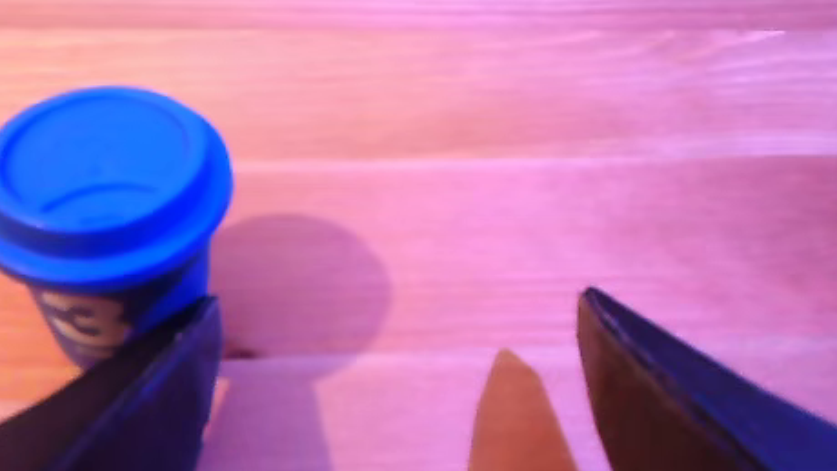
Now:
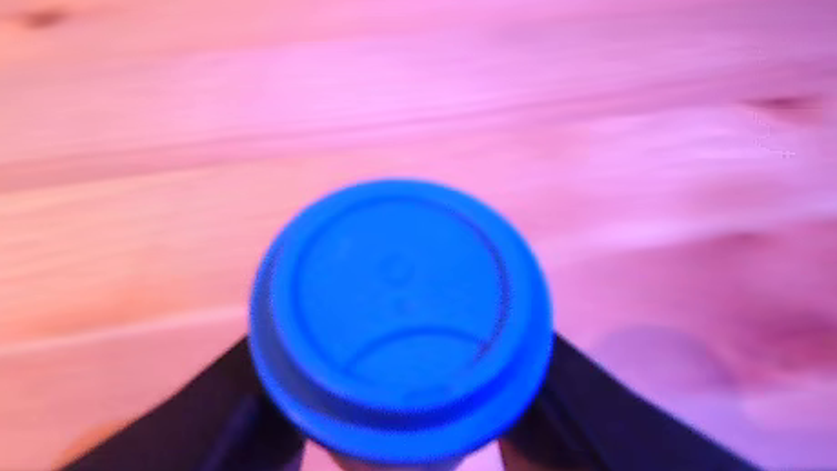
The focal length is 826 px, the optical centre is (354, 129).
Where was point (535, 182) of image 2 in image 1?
[653, 80]
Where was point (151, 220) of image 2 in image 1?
[189, 69]
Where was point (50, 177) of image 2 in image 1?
[82, 20]
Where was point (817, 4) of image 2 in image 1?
out of view
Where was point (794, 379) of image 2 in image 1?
out of view
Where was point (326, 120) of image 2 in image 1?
[403, 2]
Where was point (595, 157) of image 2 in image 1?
[729, 63]
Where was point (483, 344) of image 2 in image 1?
moved
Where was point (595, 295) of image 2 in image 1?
[733, 197]
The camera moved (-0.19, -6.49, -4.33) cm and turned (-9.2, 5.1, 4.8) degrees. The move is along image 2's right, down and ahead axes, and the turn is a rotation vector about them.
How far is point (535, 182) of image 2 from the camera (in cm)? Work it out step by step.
Same point in image 1: (653, 80)
Lens distortion: small
Corrected for the turn = (653, 80) rotated by (9.2, -5.1, -4.8) degrees = (568, -74)
Shift in y = -74 − 182 = -256 px
Pixels from centre = -74 − 129 = -203 px
Depth = (focal length × move down − pixels from centre × move ahead) / shift = (826 × (-6.49) − (-203) × (-4.33)) / (-256) = (-5360.74 − 878.99) / (-256) = -6239.73 / (-256) = 24.4 cm
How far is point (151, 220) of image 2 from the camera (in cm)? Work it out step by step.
Same point in image 1: (189, 69)
Lens distortion: small
Corrected for the turn = (189, 69) rotated by (9.2, -5.1, -4.8) degrees = (95, -52)
Shift in y = -52 − 220 = -272 px
Pixels from centre = -52 − 129 = -181 px
Depth = (focal length × move down − pixels from centre × move ahead) / shift = (826 × (-6.49) − (-181) × (-4.33)) / (-272) = (-5360.74 − 783.73) / (-272) = -6144.47 / (-272) = 22.6 cm
